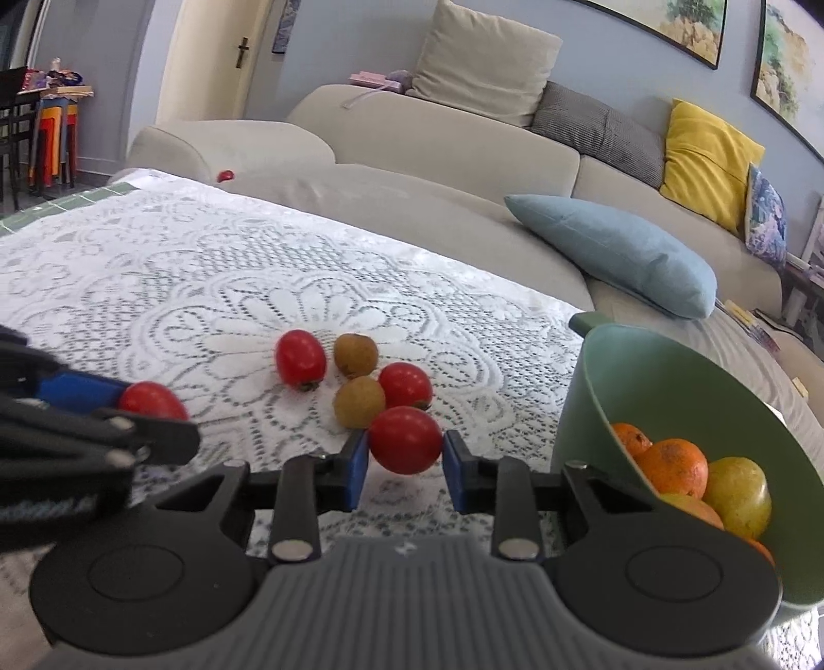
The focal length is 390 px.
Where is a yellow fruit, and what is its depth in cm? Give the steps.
Pixel: (359, 401)
Endpoints: (339, 422), (377, 382)
Size in pixels = sqrt((377 - 339)^2 + (422 - 382)^2) = 55 px
Actual size: about 2.9 cm
Distance = focal length * actual size / size in pixels = 390 * 2.9 / 55 = 20.6 cm
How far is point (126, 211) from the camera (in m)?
0.379
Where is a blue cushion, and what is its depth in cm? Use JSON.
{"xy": [613, 245], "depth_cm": 60.2}
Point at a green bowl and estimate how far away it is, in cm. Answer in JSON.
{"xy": [639, 378], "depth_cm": 21.4}
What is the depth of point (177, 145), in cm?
63.3
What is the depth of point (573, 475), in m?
0.084
